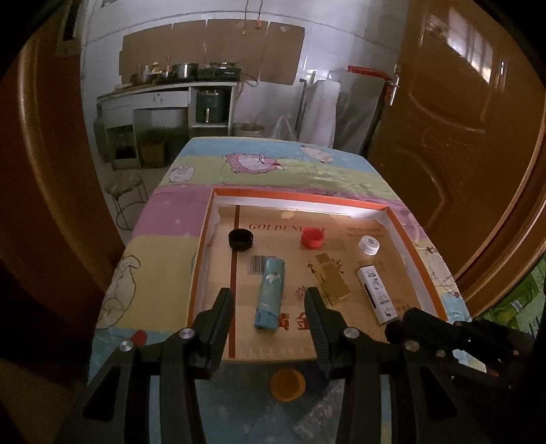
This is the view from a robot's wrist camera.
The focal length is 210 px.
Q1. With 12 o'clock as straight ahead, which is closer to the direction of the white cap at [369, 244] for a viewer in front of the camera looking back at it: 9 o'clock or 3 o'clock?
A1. 9 o'clock.

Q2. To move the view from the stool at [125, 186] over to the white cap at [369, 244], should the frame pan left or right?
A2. Right.

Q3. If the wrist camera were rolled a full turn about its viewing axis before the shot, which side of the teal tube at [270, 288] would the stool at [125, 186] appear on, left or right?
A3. Left.

